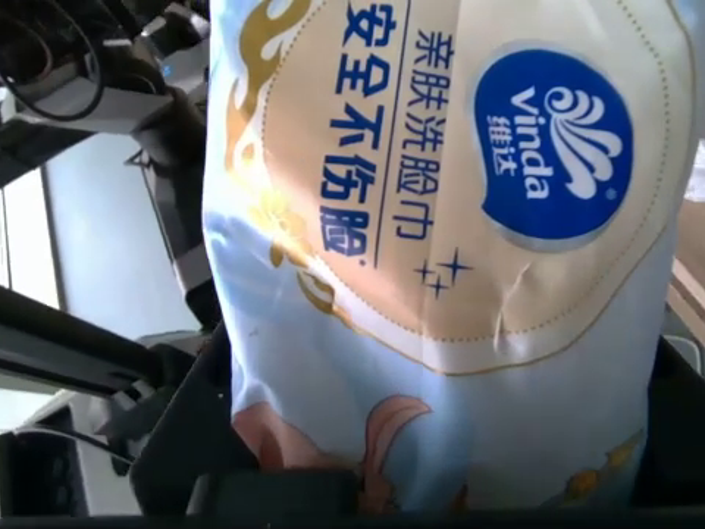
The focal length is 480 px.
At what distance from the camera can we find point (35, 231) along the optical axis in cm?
225.3

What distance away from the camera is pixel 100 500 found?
1.511 feet

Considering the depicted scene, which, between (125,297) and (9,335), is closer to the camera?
(9,335)

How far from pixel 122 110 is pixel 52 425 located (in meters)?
0.34

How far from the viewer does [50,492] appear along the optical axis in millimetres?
467

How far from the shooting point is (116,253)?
2.14 m

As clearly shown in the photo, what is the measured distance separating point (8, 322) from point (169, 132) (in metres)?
0.34

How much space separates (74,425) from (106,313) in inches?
65.34

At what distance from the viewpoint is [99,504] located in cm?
46.6

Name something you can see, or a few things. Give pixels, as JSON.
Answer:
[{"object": "tissue pack", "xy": [450, 219]}]

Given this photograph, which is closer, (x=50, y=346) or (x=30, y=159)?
(x=50, y=346)

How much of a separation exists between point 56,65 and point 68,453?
1.262 ft

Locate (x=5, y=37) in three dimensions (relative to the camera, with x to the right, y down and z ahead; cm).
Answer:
(-32.2, -21.1, 45.7)

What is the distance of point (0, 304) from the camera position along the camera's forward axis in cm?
27.8

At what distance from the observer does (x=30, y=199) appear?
2.37 meters

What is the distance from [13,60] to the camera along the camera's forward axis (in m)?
0.47

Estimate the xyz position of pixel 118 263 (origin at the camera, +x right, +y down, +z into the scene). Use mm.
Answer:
(-1006, -4, 2112)

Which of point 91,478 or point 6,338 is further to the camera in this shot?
point 91,478
